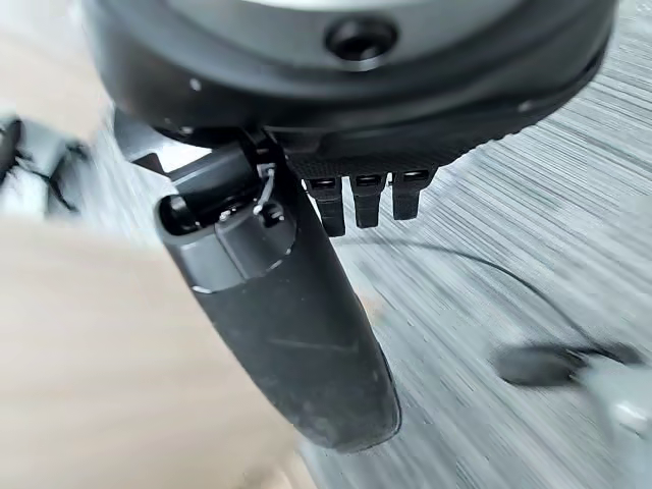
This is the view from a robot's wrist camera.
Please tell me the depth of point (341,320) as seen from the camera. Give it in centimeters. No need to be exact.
Roughly 7 centimeters from the viewpoint.
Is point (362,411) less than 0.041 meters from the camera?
No.
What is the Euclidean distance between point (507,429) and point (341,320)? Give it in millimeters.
About 586 millimeters apart.
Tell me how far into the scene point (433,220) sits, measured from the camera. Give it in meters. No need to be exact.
Somewhere near 0.66 meters.
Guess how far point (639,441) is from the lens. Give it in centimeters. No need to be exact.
Depth: 42 centimeters.
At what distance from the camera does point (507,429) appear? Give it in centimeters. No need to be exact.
I'd say 50 centimeters.
